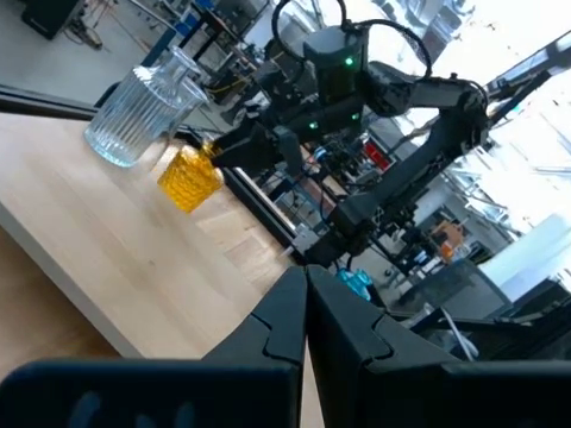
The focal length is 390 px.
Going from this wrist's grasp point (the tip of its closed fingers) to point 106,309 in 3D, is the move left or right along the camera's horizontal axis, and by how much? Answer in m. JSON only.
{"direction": "left", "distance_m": 0.123}

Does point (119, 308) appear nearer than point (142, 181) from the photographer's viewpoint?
Yes

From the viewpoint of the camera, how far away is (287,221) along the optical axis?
33.75 inches

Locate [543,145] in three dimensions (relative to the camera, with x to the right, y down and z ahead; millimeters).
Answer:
(2453, -651, 3719)

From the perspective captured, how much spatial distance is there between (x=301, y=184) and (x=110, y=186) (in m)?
1.563

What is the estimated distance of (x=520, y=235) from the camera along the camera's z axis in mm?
3785

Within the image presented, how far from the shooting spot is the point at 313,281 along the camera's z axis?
9.2 cm

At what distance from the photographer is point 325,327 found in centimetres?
7.9

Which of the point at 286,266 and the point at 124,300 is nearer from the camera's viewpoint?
the point at 124,300

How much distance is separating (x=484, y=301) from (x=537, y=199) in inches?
65.81

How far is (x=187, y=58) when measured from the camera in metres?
0.381

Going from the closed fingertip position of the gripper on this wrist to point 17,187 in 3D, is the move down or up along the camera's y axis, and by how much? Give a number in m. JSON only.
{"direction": "up", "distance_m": 0.039}

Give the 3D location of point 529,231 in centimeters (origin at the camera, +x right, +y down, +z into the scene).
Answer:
(231.2, 16.4, 368.8)

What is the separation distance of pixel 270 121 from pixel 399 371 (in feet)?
1.532

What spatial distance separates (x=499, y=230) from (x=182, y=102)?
4074 millimetres

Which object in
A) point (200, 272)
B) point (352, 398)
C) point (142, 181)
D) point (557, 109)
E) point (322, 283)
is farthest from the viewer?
point (557, 109)

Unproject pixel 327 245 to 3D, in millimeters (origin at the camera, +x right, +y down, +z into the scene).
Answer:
(82, 62, 762)

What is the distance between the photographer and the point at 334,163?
2.000 m

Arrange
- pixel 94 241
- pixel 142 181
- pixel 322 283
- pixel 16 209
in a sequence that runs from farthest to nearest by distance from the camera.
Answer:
pixel 142 181
pixel 94 241
pixel 16 209
pixel 322 283

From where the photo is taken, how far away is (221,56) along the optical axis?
438.9 cm

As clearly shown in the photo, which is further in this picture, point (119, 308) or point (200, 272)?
point (200, 272)

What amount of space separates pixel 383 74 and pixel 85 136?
0.372m

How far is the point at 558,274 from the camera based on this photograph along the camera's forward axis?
3.597m

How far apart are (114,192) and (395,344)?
0.341 metres

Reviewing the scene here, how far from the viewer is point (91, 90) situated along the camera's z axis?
2.954 meters

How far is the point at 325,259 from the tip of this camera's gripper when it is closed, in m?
0.663

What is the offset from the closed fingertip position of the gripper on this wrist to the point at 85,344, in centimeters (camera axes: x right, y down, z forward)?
(-15.0, 7.3, 15.8)
